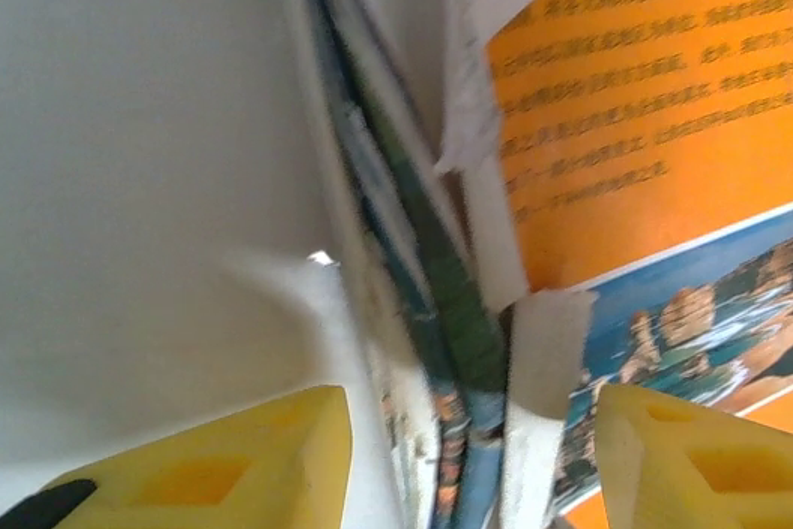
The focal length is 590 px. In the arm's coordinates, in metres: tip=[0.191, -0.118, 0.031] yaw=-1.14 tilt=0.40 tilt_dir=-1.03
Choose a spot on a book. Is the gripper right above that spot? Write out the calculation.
Book: pixel (688, 60)
Spot straight below the gripper: (474, 411)
Error right in the image ≈ 0.036 m
Error up in the image ≈ 0.052 m
Image right, in the arm's axes = (cos(yaw), sin(yaw)) = (cos(-1.14), sin(-1.14)) = (0.418, -0.909)
Image up, in the arm's axes = (-sin(yaw), cos(yaw)) = (0.909, 0.418)
Move = error right × image right + error up × image up = 0.036 × (0.418, -0.909) + 0.052 × (0.909, 0.418) = (0.062, -0.011) m
Goal = tip + move = (0.191, -0.118) + (0.062, -0.011) = (0.253, -0.129) m
Length of the move = √(0.062² + (-0.011)²) = 0.063 m
Lined up (within 0.02 m)? 0.063 ≥ 0.02, so no
